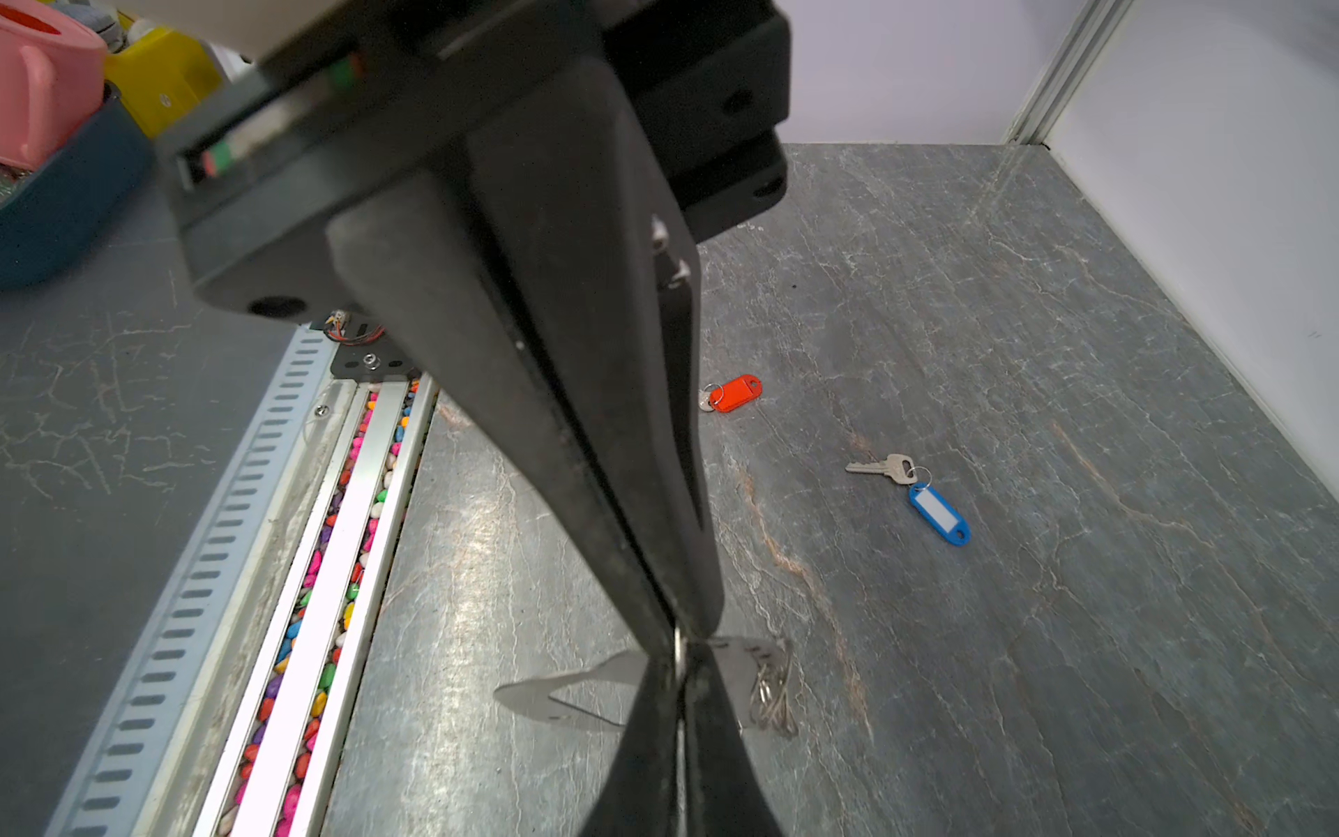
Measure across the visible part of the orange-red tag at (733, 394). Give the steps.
Physical size ~ 4.8 cm
Edge pixels: (710, 406), (760, 381)
Size in pixels = sqrt((760 - 710)**2 + (406 - 381)**2) = 56 px
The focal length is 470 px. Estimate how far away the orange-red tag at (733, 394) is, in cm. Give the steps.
Distance = focal length * physical size / size in pixels = 470 * 4.8 / 56 = 40.3 cm
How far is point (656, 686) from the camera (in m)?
0.08
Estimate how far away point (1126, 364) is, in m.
0.43
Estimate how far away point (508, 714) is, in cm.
27.1
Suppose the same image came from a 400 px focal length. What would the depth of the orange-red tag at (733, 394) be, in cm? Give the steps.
Distance = focal length * physical size / size in pixels = 400 * 4.8 / 56 = 34.3 cm
